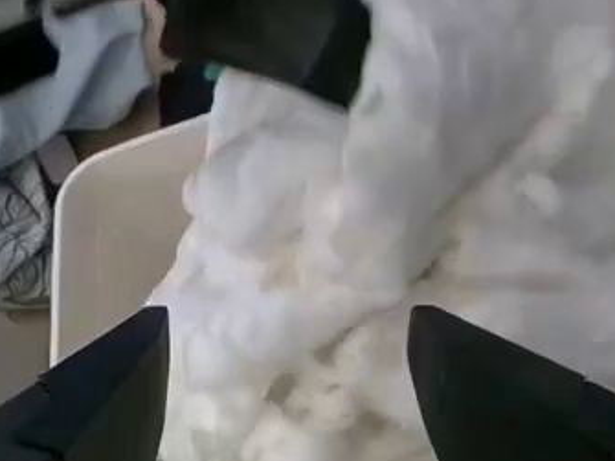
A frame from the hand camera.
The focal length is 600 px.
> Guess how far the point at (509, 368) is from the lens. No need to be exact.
About 8 centimeters
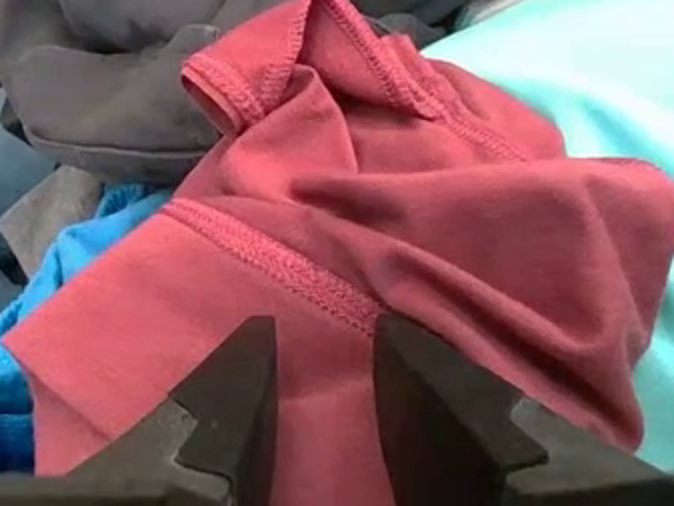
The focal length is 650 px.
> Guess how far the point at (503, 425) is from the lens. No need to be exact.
About 7 centimeters
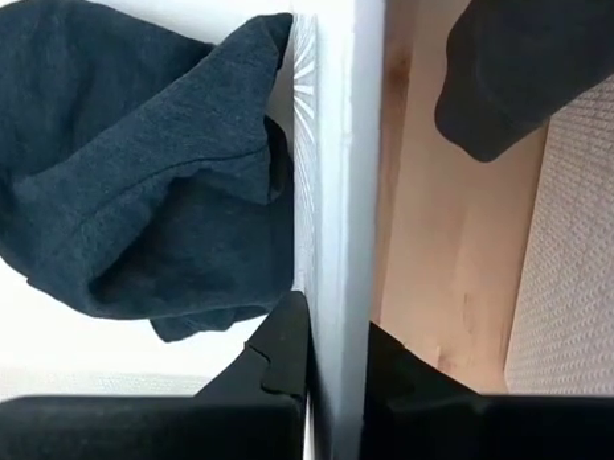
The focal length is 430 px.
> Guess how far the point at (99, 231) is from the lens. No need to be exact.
About 18 centimeters
